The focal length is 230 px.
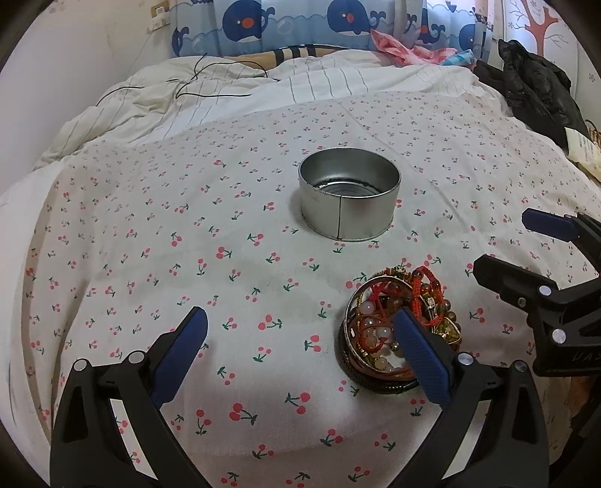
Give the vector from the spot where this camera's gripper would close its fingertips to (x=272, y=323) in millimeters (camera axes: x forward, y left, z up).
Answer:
(39, 19, -26)

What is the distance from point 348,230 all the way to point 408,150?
0.671 feet

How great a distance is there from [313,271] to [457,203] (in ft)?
0.624

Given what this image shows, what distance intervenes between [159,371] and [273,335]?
0.349 feet

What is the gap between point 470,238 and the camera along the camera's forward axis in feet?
0.642

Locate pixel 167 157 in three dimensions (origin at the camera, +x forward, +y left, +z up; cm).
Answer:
(36.4, 24.6, 16.3)

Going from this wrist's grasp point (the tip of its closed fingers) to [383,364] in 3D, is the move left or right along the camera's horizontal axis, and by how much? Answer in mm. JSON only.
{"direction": "right", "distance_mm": 56}

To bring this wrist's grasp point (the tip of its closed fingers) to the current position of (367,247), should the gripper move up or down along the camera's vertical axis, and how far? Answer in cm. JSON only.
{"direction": "up", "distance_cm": 3.2}

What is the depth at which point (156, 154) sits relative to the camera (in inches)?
15.45

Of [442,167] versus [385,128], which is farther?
[385,128]

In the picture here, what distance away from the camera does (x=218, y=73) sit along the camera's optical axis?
0.696 meters

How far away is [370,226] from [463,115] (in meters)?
0.483

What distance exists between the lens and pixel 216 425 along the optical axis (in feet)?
0.343

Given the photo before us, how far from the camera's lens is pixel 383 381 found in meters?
0.120

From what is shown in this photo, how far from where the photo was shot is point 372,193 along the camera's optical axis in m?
0.248

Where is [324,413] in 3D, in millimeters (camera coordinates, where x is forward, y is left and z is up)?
(110, -15, -101)

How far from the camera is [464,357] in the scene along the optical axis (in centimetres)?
6.1

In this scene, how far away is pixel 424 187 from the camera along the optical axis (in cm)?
24.5

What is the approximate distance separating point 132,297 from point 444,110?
0.682 metres

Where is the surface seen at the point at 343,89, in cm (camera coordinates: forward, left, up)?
(54.9, -12.9, 44.4)

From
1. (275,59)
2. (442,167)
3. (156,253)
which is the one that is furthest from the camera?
(275,59)

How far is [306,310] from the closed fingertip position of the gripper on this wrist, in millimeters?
47

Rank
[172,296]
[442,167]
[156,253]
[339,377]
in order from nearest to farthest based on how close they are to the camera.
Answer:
1. [339,377]
2. [172,296]
3. [156,253]
4. [442,167]

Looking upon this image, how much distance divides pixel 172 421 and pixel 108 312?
148mm

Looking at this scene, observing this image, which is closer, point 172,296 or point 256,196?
point 172,296

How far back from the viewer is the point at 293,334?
0.160m

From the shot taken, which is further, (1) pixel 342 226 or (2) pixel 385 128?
(2) pixel 385 128
